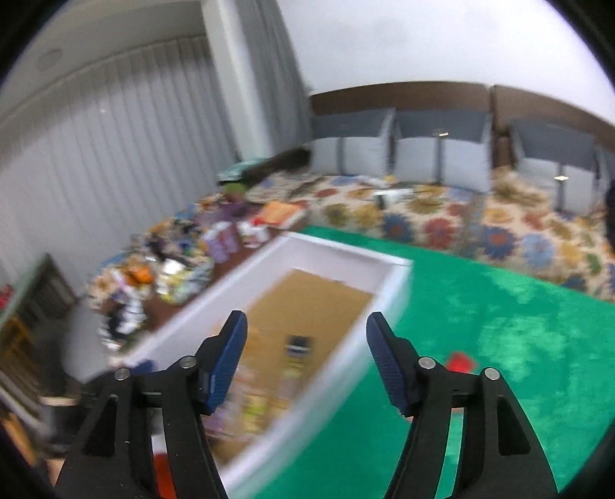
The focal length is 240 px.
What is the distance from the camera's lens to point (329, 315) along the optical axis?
1.575 feet

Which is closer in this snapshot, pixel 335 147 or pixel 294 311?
pixel 294 311

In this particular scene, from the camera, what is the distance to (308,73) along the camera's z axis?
1469 mm

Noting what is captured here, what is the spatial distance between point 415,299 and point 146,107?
3.22 meters

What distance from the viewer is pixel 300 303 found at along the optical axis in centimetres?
52.7

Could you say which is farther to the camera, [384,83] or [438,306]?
[384,83]

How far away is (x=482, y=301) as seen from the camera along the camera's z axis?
15.64 inches

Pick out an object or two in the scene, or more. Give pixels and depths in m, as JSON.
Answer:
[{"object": "flowered bedspread", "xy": [481, 231], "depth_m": 0.694}]

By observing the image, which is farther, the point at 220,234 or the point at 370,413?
the point at 220,234

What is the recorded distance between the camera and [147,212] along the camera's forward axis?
246.1 centimetres

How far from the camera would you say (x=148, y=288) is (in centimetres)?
81.9

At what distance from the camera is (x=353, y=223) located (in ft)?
3.36

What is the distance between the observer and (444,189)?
1.01m

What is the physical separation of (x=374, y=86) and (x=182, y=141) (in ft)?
7.84

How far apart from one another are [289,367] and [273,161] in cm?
150.8

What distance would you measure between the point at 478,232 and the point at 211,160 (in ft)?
10.12

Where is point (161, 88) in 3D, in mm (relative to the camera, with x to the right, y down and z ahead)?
(-1765, -2050, 1996)

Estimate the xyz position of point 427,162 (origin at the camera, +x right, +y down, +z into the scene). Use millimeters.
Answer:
(644, -477, 1052)
